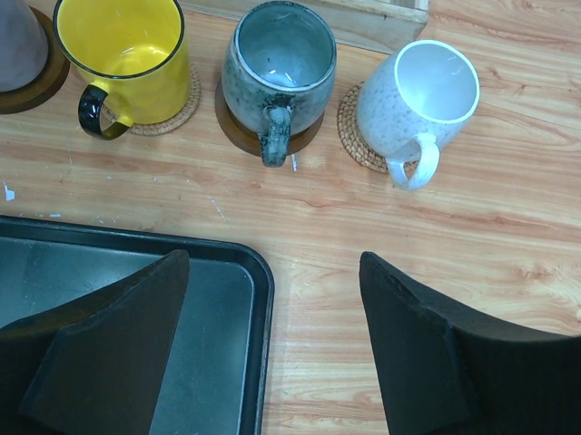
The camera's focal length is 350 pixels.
The left-right offset of the black tray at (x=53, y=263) with respect to the end effector is 190 mm left.
To grasp the yellow cup at (x=125, y=45), the jaws have to slide left.
The remaining forward travel before the fingers are even with the white cup at (x=420, y=97) is 229 mm.
The left/right displacement of the white cup at (x=420, y=97) relative to the tool tip is 136 mm right.
The grey cup at (x=281, y=54) is located 252 mm from the end effector's fingertips.
Relative to the gripper, the dark brown coaster at (x=31, y=95) is on the left.
